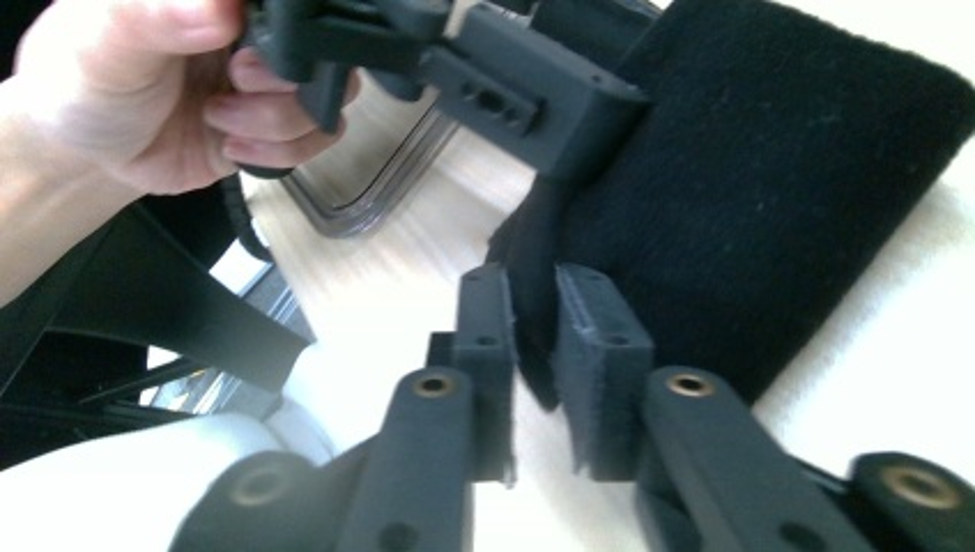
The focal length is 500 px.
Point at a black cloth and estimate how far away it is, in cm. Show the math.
Position in the image: (803, 129)
Edge pixels: (628, 143), (834, 305)
Size in pixels = √((834 - 628)² + (305 - 143)²) = 262 px
Real size ≈ 5.5 cm
Depth = focal length · real size / size in pixels = 500 · 5.5 / 262 = 10.5 cm
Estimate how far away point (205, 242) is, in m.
1.358
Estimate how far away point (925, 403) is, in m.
0.093
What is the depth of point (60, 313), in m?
0.336
